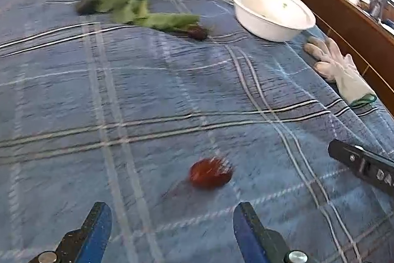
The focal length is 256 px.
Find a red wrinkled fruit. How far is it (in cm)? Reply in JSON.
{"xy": [209, 173], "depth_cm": 17.4}
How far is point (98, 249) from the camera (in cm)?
8.3
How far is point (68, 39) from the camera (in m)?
0.26
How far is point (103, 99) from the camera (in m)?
0.21
